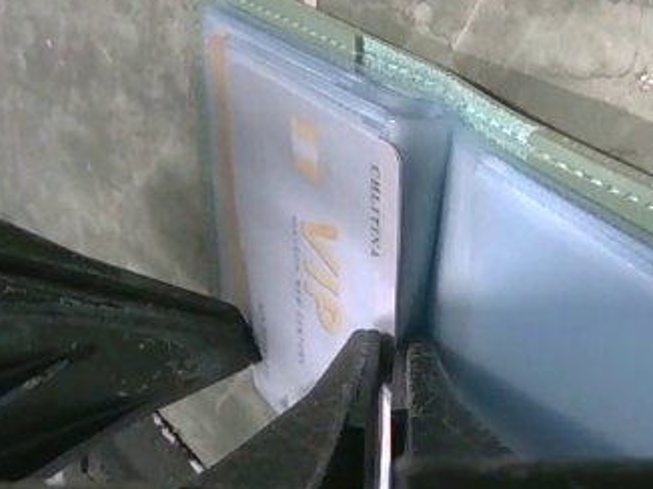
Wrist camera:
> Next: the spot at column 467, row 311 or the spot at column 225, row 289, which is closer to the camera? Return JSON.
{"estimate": "spot at column 467, row 311"}
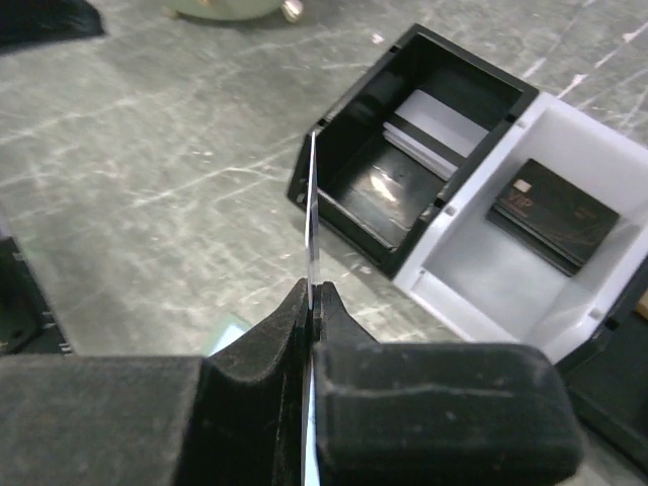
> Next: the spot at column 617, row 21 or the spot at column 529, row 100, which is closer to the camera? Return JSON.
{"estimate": "spot at column 529, row 100"}
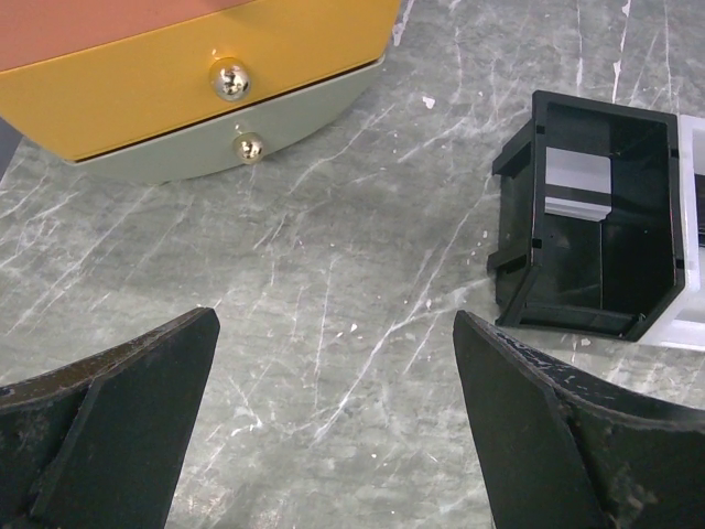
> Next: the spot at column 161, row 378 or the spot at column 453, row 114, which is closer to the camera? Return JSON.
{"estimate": "spot at column 161, row 378"}
